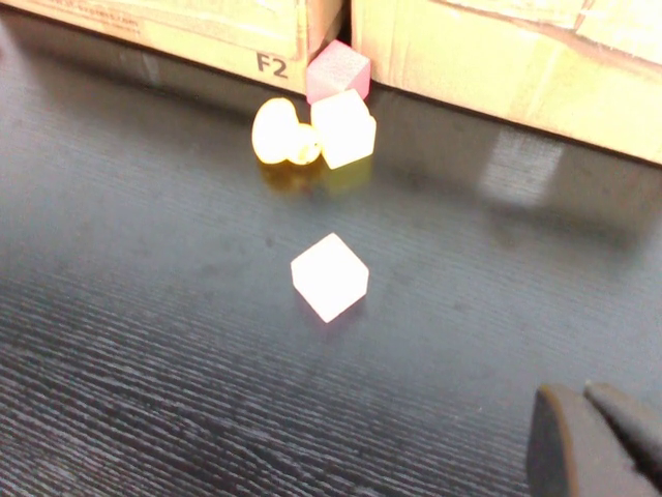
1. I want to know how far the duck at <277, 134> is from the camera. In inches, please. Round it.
18 in
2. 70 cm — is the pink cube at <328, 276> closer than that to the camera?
yes
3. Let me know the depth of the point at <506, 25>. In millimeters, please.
432 mm
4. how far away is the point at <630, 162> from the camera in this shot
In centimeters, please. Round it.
49 cm
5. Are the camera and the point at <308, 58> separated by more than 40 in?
no
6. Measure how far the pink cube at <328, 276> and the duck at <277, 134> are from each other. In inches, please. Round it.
5 in
